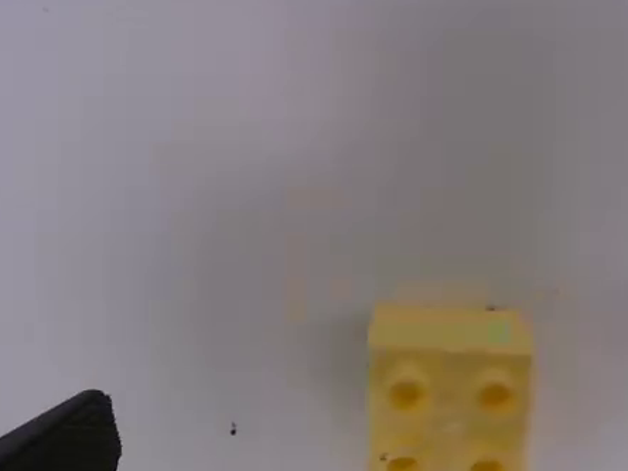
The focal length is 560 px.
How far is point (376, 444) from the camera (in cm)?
10.3
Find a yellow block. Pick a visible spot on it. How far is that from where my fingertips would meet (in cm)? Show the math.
Where the fingertips would meet: pixel (380, 419), depth ≈ 9.5 cm
Yellow block: pixel (449, 368), depth ≈ 9.9 cm
Ahead = object depth − fingertip depth = 9.9 − 9.5 = 0.4 cm
Right of the fingertips ≈ 1.2 cm
Down from the fingertips ≈ -0.8 cm
Total distance = √(ahead² + right² + down²) = √(0.4² + 1.2² + (-0.8)²) = 1.5 cm
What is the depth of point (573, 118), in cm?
10.8
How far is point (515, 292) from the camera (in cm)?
11.9
